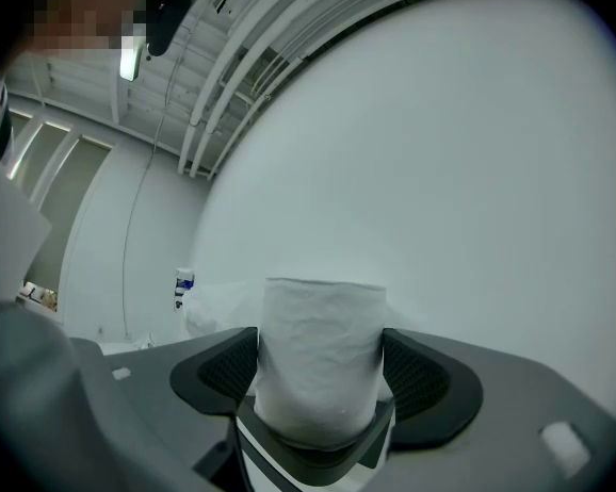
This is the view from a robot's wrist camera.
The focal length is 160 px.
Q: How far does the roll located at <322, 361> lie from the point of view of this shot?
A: 0.067 m
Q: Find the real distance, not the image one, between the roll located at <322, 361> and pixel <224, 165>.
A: 2.023 m
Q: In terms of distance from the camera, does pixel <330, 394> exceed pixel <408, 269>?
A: No
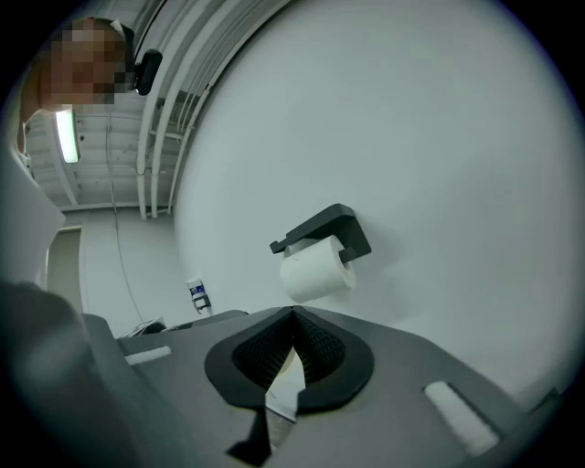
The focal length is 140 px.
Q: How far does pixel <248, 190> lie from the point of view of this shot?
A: 0.464 m
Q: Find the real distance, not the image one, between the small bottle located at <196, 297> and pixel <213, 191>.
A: 0.806 m
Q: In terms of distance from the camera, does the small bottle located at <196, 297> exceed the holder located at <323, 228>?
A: Yes
